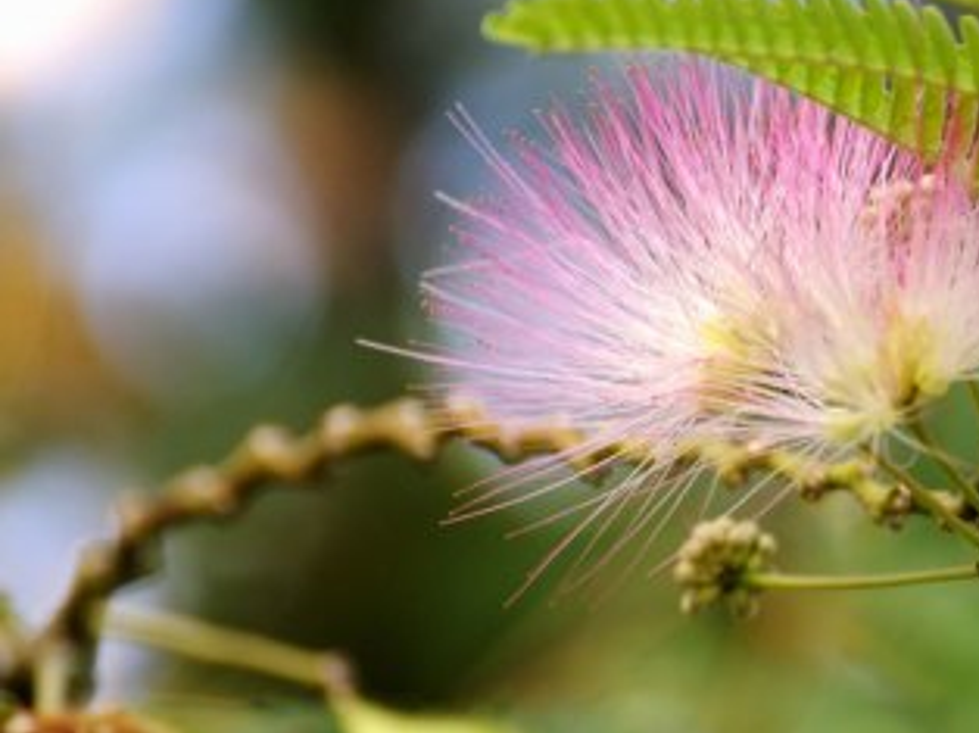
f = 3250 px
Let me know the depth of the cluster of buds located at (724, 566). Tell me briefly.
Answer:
The camera is 32.4 cm from the cluster of buds located at (724, 566).
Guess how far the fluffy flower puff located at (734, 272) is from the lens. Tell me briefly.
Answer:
The fluffy flower puff located at (734, 272) sits about 30.6 cm away.
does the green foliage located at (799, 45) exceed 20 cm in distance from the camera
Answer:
yep
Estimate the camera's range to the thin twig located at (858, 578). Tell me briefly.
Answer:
I'd say 30.7 cm.
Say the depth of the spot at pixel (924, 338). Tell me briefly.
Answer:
Somewhere near 30.2 cm.
